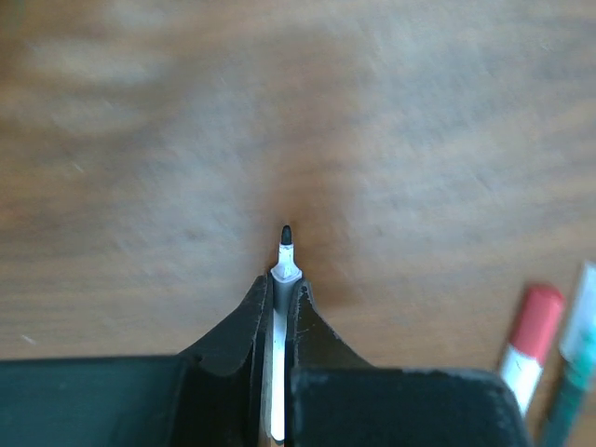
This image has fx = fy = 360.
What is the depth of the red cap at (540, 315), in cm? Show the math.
True size: about 3.1 cm
Edge pixels: (527, 355), (550, 286)
Apparent size = sqrt((550 - 527)^2 + (355 - 286)^2) = 73 px
Depth = focal length * true size / apparent size = 360 * 3.1 / 73 = 15.3 cm
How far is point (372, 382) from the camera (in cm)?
3.3
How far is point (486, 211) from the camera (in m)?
0.14
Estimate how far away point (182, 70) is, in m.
0.12
